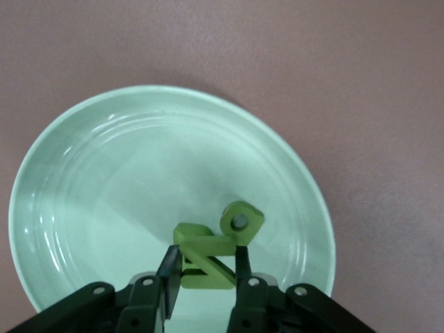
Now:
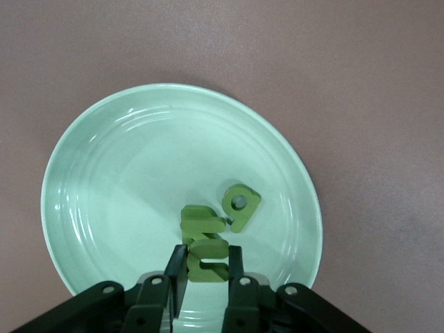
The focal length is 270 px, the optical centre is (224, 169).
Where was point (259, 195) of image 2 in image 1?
[263, 215]
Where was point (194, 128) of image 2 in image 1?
[190, 137]
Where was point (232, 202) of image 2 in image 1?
[232, 221]
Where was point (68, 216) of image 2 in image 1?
[42, 234]
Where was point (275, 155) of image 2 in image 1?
[282, 170]
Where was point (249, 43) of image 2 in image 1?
[255, 41]
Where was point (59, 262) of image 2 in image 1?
[30, 287]
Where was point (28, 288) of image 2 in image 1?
out of view
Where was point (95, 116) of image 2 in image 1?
[73, 121]
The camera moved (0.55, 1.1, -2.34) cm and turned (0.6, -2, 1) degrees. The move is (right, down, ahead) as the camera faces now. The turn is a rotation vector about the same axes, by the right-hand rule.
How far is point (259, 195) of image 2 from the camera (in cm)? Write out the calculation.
Match in image 1: (263, 215)
Lens distortion: small
With the camera's turn undone = (263, 215) rotated by (-0.6, 2, -1) degrees = (274, 217)
Shift in y = 217 - 195 = 22 px
Pixels from centre = 217 - 169 = 48 px
Depth = (focal length * move down - pixels from centre * move ahead) / shift = (270 * 1.1 - 48 * (-2.34)) / 22 = (297 - (-112.32)) / 22 = 409.32 / 22 = 18.6 cm
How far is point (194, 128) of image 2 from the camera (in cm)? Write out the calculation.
Match in image 1: (190, 137)
Lens distortion: small
With the camera's turn undone = (190, 137) rotated by (-0.6, 2, -1) degrees = (199, 140)
Shift in y = 140 - 128 = 12 px
Pixels from centre = 140 - 169 = -29 px
Depth = (focal length * move down - pixels from centre * move ahead) / shift = (270 * 1.1 - (-29) * (-2.34)) / 12 = (297 - 67.86) / 12 = 229.14 / 12 = 19.1 cm
